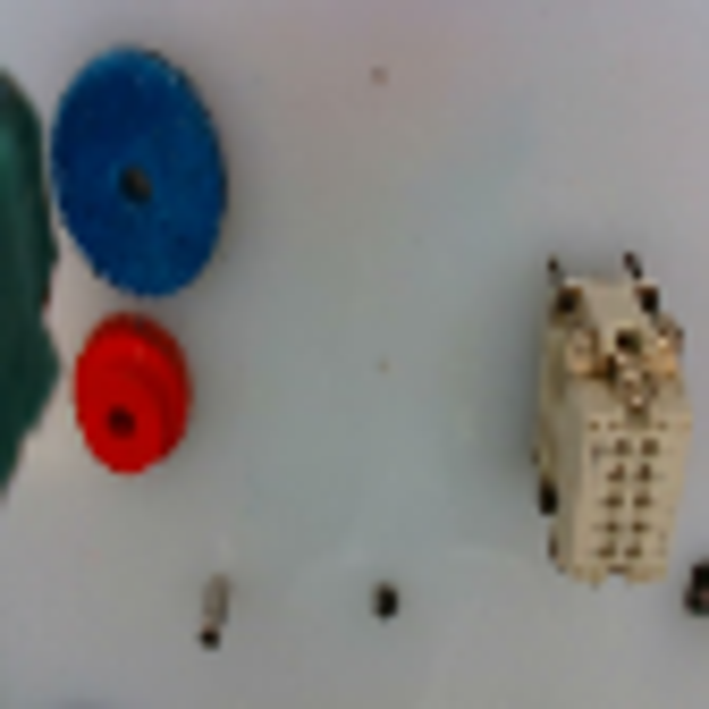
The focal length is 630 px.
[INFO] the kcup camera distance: Not in this picture.
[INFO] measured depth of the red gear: 12.2 inches.
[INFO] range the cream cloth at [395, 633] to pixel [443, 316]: Can't see any cream cloth.
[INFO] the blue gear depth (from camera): 11.1 inches.
